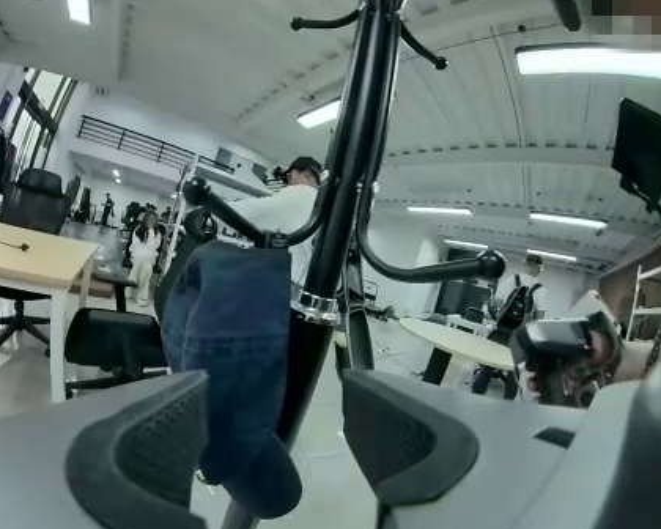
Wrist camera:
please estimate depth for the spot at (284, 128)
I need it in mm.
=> 3273
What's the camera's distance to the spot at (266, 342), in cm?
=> 17.6
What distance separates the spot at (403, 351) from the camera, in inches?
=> 143.5
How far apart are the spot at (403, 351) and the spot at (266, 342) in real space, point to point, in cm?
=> 389.3
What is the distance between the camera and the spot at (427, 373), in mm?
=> 1612
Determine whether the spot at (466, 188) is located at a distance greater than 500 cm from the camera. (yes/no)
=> no
